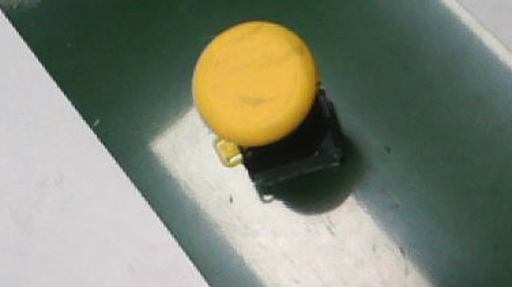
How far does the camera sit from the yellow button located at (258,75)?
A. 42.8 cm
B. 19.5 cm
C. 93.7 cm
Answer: B
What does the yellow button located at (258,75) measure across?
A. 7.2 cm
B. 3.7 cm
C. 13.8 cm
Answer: B
